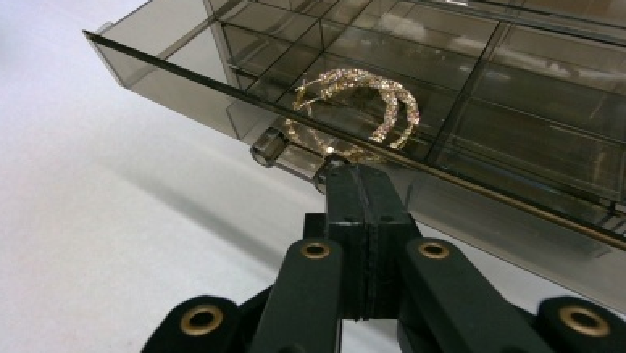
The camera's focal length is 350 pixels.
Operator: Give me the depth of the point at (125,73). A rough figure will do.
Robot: ~156 mm
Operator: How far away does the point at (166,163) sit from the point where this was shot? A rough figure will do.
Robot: ~232 mm
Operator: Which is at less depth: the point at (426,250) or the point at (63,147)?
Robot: the point at (426,250)
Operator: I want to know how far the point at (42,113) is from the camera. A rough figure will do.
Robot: ~275 mm
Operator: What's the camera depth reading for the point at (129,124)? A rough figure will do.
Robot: ~258 mm
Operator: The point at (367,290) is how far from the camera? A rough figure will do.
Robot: ~82 mm
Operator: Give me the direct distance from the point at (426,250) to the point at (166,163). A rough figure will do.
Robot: ~201 mm
